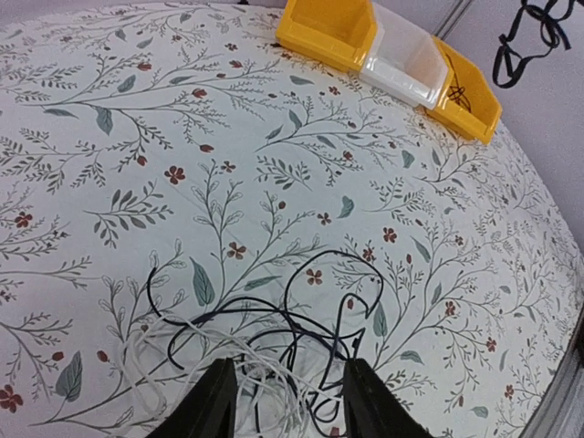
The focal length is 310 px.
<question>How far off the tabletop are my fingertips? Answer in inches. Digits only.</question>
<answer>4.2</answer>
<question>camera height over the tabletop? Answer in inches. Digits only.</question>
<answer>8.1</answer>
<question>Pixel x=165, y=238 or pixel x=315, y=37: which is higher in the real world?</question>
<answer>pixel x=315, y=37</answer>
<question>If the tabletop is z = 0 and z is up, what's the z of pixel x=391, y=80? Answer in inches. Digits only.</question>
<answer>1.3</answer>
